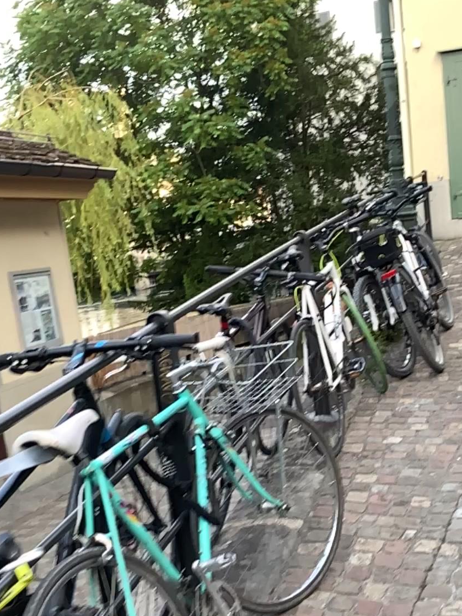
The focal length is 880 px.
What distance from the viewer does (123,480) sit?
90.8 inches

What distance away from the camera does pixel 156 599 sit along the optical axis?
7.02 ft

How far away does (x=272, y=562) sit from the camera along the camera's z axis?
309 centimetres

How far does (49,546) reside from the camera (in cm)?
194

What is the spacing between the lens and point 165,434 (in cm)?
257

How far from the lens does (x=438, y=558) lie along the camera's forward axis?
9.90ft

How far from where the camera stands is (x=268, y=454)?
3077 mm

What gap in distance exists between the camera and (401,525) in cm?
333

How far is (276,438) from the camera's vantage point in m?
3.00
